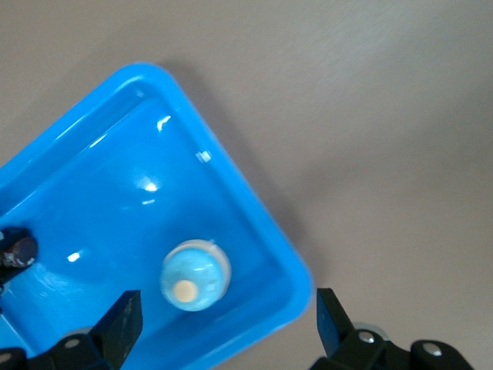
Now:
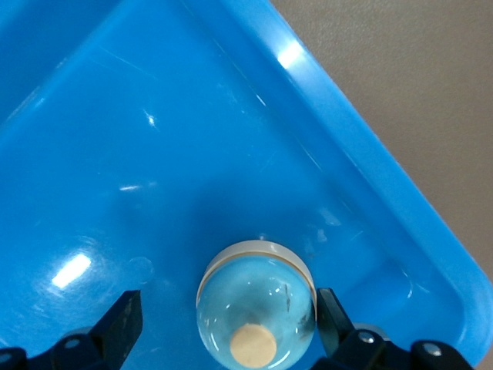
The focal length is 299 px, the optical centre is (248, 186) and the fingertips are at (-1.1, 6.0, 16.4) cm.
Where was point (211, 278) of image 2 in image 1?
[170, 258]
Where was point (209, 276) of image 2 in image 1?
[170, 257]
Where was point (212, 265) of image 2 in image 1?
[172, 251]
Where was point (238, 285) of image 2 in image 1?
[182, 262]
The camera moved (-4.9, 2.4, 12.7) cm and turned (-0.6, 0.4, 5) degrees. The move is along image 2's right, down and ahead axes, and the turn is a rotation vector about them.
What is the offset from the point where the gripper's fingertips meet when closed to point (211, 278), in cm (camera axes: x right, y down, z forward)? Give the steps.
In image 1: (170, 258)
Lens distortion: small
Corrected for the turn = (170, 258) rotated by (0.6, -0.4, -5) degrees = (174, 261)
Disparity in x = 174 - 211 = -37 px
Pixels from centre = 174 - 248 = -74 px
Depth = (focal length * move right - pixels from centre * move ahead) / disparity = (299 * (-4.9) - (-74) * 12.7) / (-37) = (-1465.1 - (-939.8)) / (-37) = -525.3 / (-37) = 14.2 cm
Right of the camera = (x - centre x) * depth / focal length = (211 - 248) * 14.2 / 299 = -1.8 cm
Down from the camera = (y - centre y) * depth / focal length = (278 - 186) * 14.2 / 299 = 4.4 cm
From the fingertips = (right, down, depth) - fingertips = (-1.8, 4.4, 14.2) - (-1.1, 6.0, 16.4) = (-0.7, -1.6, -2.2) cm
Between the fingers? maybe
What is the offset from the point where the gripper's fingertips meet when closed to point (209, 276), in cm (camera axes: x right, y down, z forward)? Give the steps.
In image 1: (170, 257)
Lens distortion: small
Corrected for the turn = (170, 257) rotated by (0.6, -0.4, -5) degrees = (174, 260)
Disparity in x = 174 - 209 = -35 px
Pixels from centre = 174 - 248 = -74 px
Depth = (focal length * move right - pixels from centre * move ahead) / disparity = (299 * (-4.9) - (-74) * 12.7) / (-35) = (-1465.1 - (-939.8)) / (-35) = -525.3 / (-35) = 15.0 cm
Right of the camera = (x - centre x) * depth / focal length = (209 - 248) * 15.0 / 299 = -2.0 cm
Down from the camera = (y - centre y) * depth / focal length = (276 - 186) * 15.0 / 299 = 4.5 cm
From the fingertips = (right, down, depth) - fingertips = (-2.0, 4.5, 15.0) - (-1.1, 6.0, 16.4) = (-0.9, -1.5, -1.4) cm
Between the fingers? maybe
